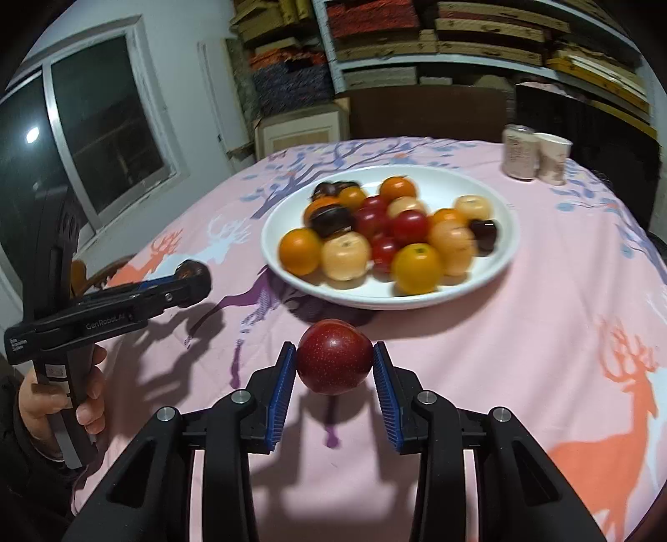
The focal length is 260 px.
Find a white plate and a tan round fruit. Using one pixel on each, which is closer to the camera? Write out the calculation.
White plate: at (438, 185), depth: about 29.6 cm
Tan round fruit: at (346, 254), depth: about 19.5 cm
Comparison: 19.5 < 29.6
Answer: tan round fruit
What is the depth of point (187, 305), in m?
0.172
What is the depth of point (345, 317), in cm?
19.8
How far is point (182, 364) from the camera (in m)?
0.190
